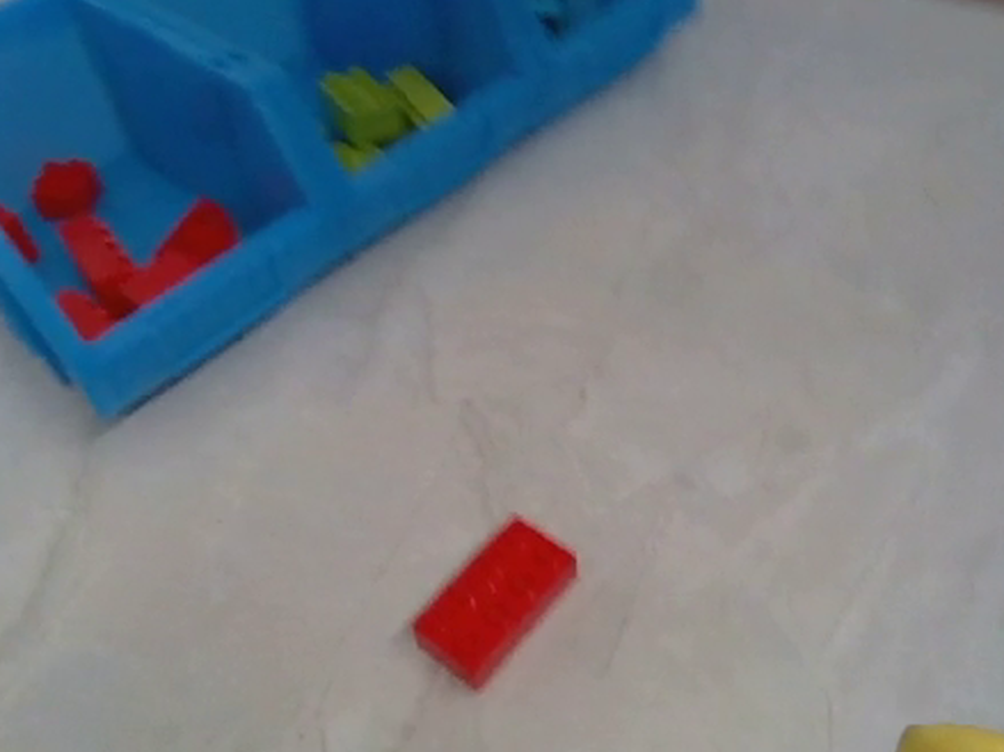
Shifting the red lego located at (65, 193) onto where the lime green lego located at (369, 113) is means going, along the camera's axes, 19 cm right, 5 cm up and 1 cm back.
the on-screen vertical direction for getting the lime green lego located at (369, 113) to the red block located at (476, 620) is down
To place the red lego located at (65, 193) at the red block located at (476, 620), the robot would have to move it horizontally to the right in the image.
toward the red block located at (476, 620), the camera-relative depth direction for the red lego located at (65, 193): closer
